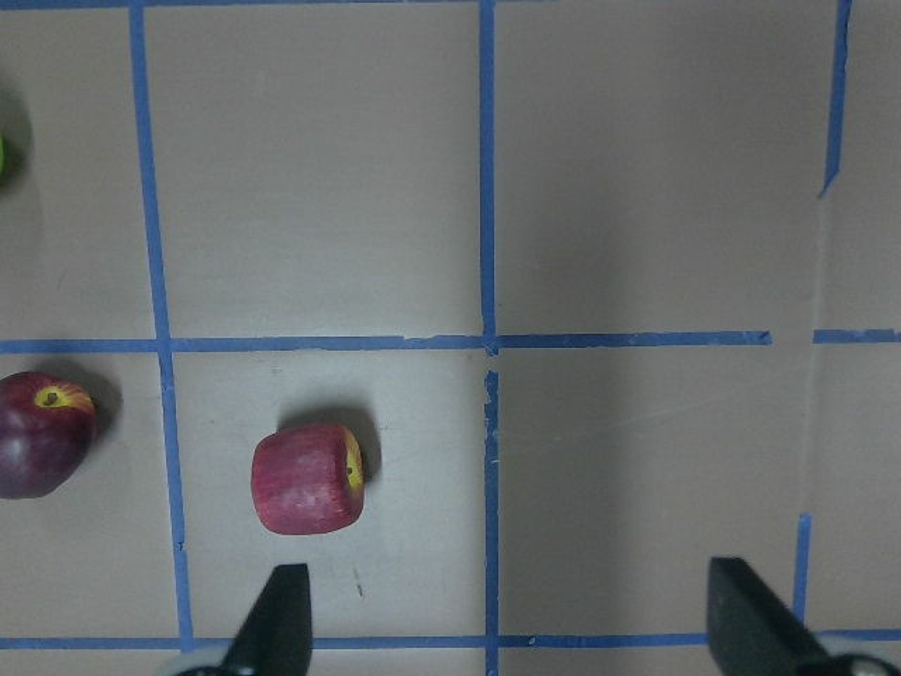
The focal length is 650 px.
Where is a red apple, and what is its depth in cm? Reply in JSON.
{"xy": [307, 468], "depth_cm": 42.6}
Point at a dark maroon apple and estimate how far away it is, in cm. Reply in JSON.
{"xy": [48, 416], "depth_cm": 43.7}
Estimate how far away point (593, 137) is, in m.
0.46
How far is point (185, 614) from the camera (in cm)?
51.2
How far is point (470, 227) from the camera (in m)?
0.47
